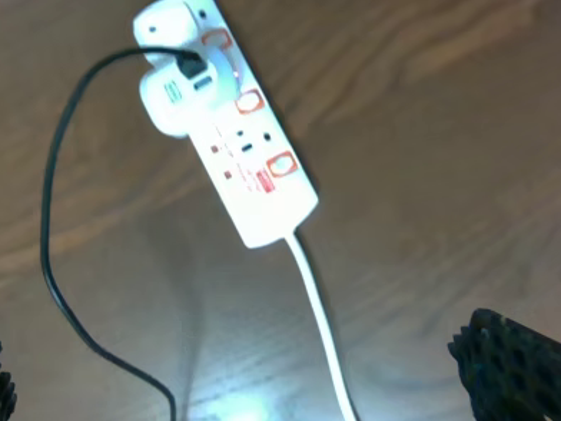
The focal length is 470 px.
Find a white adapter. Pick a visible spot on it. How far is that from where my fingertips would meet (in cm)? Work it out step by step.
Where the fingertips would meet: at (210, 366), depth: about 9.5 cm
White adapter: at (208, 105), depth: about 32.5 cm
Forward = object depth - fingertip depth = 32.5 - 9.5 = 23.0 cm
Right of the fingertips: about -0.2 cm
Down from the fingertips: about -9.8 cm
Total distance = sqrt(forward^2 + right^2 + down^2) = sqrt(23.0^2 + (-0.2)^2 + (-9.8)^2) = 25.0 cm
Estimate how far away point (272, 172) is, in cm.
34.5
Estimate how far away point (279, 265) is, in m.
0.371
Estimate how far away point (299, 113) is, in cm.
36.9
